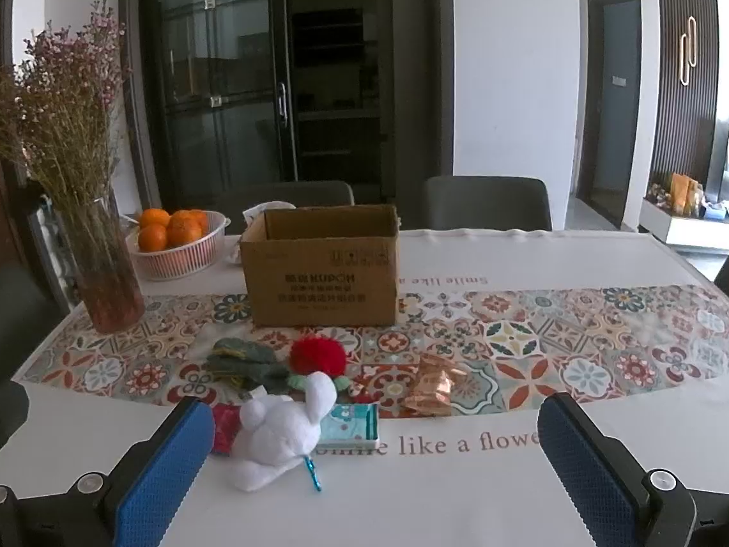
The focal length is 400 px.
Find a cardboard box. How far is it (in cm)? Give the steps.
Pixel: (317, 266)
Endpoints: (243, 266), (397, 265)
Span in pixels = sqrt((397 - 243)^2 + (266 - 265)^2) = 154 px
True span: about 22.9 cm
Depth = focal length * true span / span in pixels = 400 * 22.9 / 154 = 59.5 cm
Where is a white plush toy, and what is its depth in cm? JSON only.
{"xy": [278, 436], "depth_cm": 36.5}
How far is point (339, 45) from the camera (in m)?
1.705
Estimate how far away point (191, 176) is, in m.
1.840
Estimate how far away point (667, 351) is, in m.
0.515
